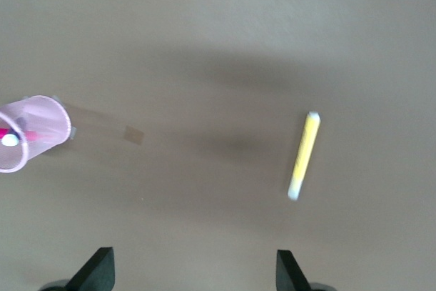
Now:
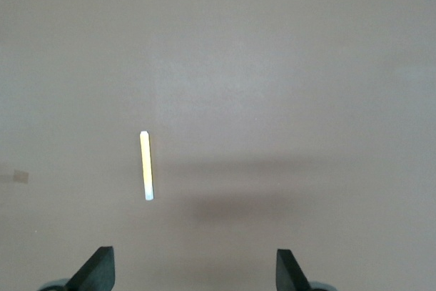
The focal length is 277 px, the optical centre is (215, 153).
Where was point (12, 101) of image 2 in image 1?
[136, 33]
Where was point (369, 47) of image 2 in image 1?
out of view
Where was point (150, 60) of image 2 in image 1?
[360, 5]
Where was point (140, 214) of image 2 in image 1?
[274, 207]
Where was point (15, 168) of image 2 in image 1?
[129, 123]
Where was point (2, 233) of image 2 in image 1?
[105, 192]
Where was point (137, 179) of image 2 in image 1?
[284, 167]
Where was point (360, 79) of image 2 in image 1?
out of view
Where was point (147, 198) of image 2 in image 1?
[290, 192]
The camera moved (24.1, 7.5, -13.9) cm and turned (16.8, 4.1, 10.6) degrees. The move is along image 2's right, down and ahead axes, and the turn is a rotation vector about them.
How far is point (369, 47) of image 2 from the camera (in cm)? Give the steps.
In image 1: out of view, so can't triangulate
Depth by eye ≈ 50.3 cm
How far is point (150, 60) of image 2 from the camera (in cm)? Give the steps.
In image 1: (360, 5)
Lens distortion: small
Corrected for the turn = (360, 5) rotated by (-16.8, -4.1, -10.6) degrees = (303, 82)
Parallax in x = 303 − 150 = 153 px
Pixels from centre = 303 − 215 = 88 px
Depth = (focal length × move right − pixels from centre × move ahead) ÷ parallax = (277 × 24.1 − 88 × (-13.9)) ÷ 153 = (6675.7 − (-1223.2)) ÷ 153 = 7898.9 ÷ 153 = 51.6 cm
